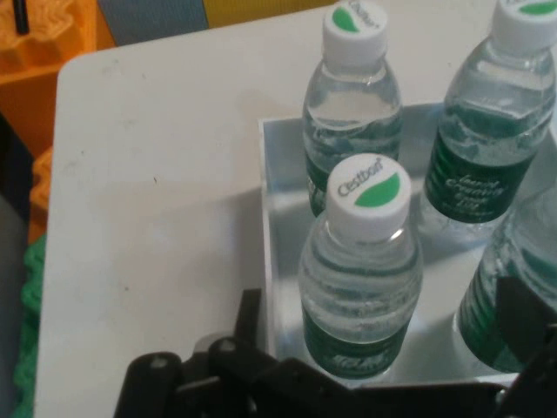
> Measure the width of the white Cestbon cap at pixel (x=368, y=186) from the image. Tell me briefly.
0.030 metres, roughly.
